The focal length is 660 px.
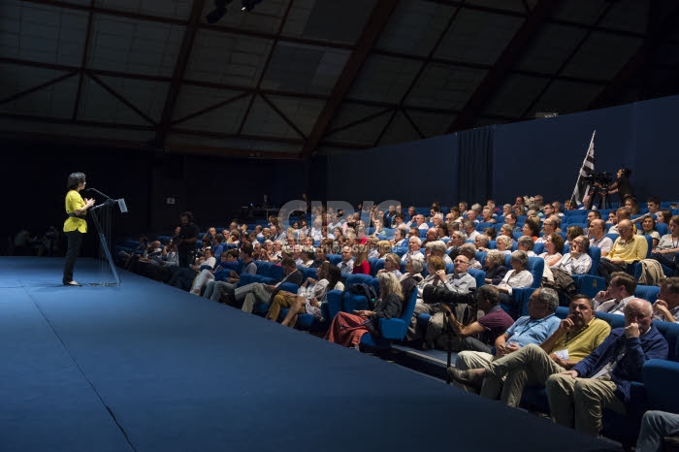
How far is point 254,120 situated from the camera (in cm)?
1509

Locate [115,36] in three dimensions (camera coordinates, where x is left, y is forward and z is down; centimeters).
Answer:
(421, 1238, -357)

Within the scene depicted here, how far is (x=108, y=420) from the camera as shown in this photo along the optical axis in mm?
2613

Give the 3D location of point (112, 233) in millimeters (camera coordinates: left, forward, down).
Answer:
(5501, 15914, 176)

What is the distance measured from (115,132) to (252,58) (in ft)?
12.0

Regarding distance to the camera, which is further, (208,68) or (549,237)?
(208,68)

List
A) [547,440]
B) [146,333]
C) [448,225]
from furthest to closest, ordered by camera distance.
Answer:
1. [448,225]
2. [146,333]
3. [547,440]

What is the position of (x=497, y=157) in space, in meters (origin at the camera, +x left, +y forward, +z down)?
(-2.91, 12.15, -1.26)

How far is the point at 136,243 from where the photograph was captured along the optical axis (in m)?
14.0

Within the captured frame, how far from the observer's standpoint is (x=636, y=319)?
127 inches

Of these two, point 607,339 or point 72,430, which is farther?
point 607,339

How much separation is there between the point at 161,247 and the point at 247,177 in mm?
5643

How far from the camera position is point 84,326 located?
4.75 meters

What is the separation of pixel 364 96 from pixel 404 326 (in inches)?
410

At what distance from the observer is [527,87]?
15.2 m

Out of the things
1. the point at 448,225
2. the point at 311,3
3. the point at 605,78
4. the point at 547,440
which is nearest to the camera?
the point at 547,440

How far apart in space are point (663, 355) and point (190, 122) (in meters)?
12.9

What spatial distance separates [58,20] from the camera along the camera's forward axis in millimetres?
11883

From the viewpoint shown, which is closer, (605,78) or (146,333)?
(146,333)

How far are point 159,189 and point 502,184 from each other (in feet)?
27.8

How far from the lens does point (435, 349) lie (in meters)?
5.24

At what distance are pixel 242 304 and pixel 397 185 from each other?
7422mm

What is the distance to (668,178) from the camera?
31.4 feet
